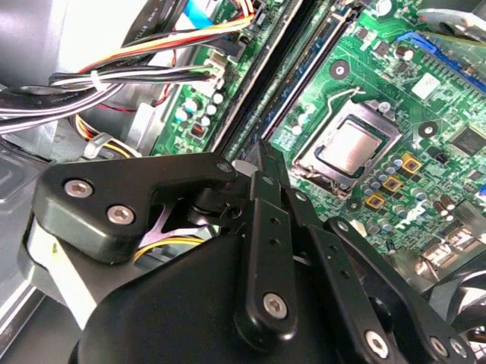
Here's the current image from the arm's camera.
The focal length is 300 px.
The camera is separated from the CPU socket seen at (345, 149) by 20.6 cm.
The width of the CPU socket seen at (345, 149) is 6.6 cm.
